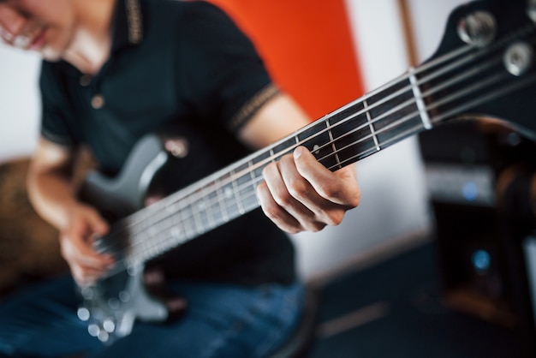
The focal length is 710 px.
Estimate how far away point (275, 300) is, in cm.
99.6
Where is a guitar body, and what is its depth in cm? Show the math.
Pixel: (125, 278)
Edges: (118, 337), (137, 143)
Size in the image = sqrt((137 - 118)**2 + (337 - 143)**2) = 195 px
True size ~ 28.2 cm
Depth = focal length * true size / size in the image = 710 * 28.2 / 195 = 102.7 cm
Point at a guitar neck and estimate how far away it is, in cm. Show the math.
Pixel: (246, 174)
Edges: (128, 253), (418, 97)
Size in the image = sqrt((418 - 128)**2 + (253 - 97)**2) = 329 px
True size ~ 34.1 cm
Depth = focal length * true size / size in the image = 710 * 34.1 / 329 = 73.6 cm
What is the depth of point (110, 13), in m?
1.023
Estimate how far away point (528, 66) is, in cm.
58.7
